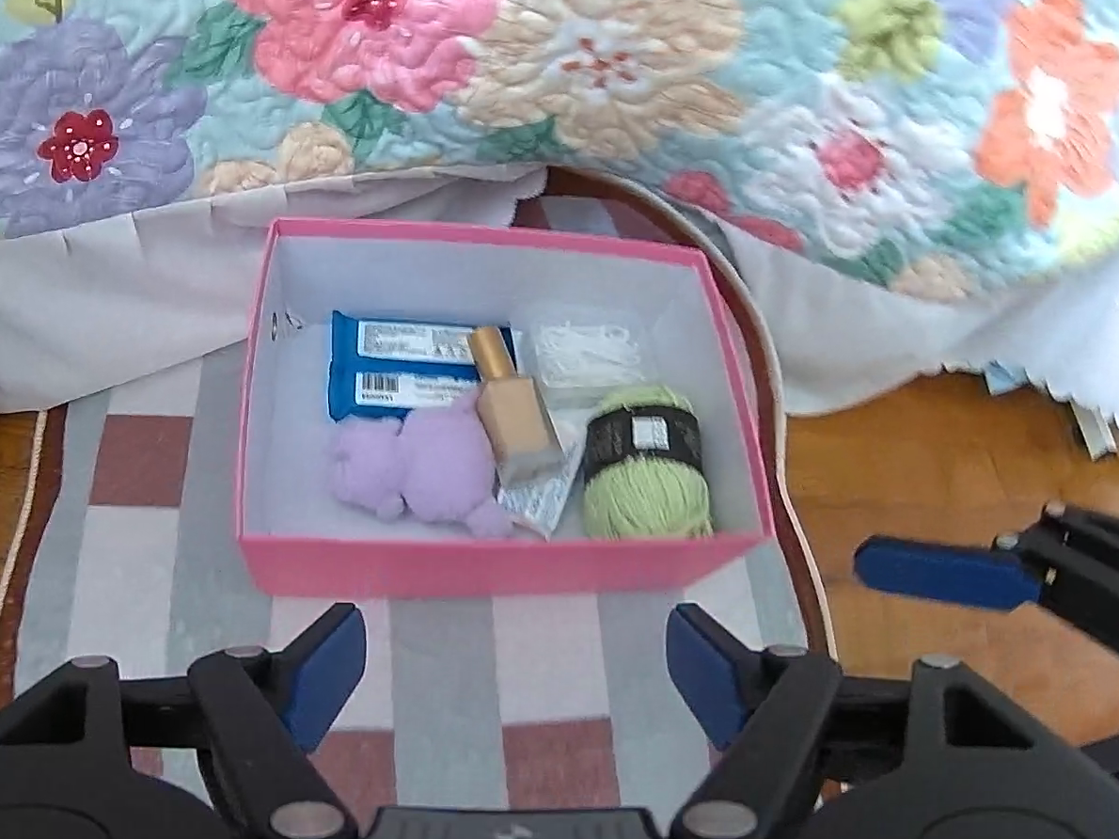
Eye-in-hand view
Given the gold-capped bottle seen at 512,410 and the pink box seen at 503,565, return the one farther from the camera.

The gold-capped bottle.

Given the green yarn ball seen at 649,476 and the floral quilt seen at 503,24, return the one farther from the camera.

The green yarn ball.

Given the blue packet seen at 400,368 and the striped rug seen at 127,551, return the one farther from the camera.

The blue packet.

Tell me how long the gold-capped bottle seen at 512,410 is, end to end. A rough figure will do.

107mm.

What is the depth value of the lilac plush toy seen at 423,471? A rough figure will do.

421mm.

